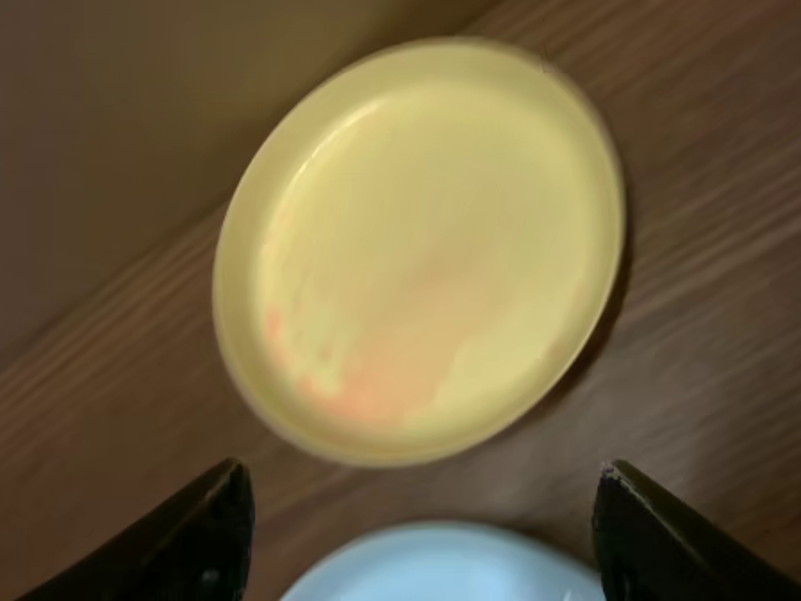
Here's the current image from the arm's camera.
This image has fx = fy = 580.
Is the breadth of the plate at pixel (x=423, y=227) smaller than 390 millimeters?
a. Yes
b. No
a
